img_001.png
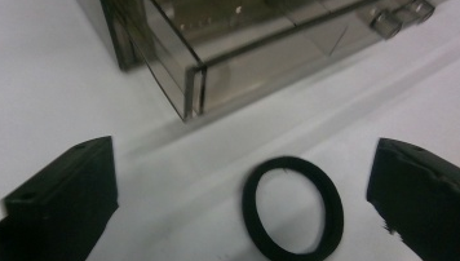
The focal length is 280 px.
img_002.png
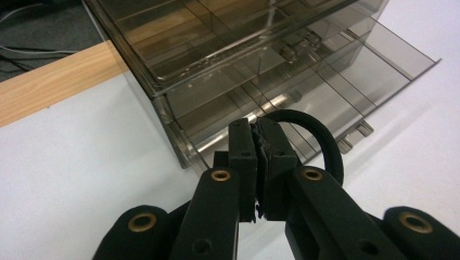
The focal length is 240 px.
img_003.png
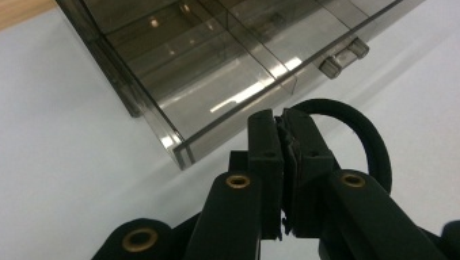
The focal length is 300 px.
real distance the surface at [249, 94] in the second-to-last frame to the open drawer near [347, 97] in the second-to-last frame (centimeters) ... 13.5
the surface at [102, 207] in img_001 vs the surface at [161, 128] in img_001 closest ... surface at [102, 207] in img_001
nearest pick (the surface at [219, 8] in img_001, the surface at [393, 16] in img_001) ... surface at [393, 16] in img_001
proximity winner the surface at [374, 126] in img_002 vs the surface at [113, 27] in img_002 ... surface at [113, 27] in img_002
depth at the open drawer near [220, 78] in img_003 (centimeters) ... 22.9
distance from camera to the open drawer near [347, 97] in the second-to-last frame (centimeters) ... 26.1
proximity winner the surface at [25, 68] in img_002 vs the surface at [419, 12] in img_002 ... surface at [419, 12] in img_002
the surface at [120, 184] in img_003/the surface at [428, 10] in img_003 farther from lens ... surface at [428, 10] in img_003
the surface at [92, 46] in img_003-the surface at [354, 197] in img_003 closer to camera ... surface at [354, 197] in img_003
